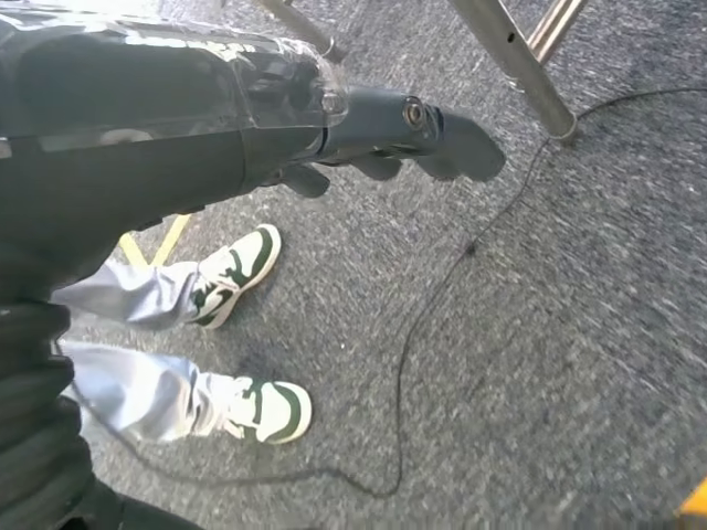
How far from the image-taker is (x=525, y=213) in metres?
0.26

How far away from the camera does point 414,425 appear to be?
274mm

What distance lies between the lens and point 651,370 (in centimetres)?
20.8

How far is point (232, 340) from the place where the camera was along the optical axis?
0.38 meters

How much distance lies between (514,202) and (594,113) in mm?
63

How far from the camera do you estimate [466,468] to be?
0.825 ft

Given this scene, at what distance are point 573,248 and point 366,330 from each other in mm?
135

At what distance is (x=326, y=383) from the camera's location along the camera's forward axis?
317mm

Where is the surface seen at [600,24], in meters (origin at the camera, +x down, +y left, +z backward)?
(-0.133, -0.136, -0.251)

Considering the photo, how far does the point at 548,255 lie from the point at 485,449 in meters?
0.11

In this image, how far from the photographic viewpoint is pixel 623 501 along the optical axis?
205 mm

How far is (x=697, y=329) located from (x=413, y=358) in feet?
0.48

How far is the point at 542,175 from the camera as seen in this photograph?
255 mm

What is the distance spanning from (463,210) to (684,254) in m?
0.12

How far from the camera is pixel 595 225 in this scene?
0.23 meters

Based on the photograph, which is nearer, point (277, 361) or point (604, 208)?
point (604, 208)

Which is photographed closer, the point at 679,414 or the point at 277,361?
the point at 679,414

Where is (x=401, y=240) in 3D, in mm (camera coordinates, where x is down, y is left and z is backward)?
(-16, -31, -302)

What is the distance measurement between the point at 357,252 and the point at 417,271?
0.05 metres

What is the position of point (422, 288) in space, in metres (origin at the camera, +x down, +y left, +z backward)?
(0.014, -0.042, -0.287)

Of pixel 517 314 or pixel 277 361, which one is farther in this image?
pixel 277 361
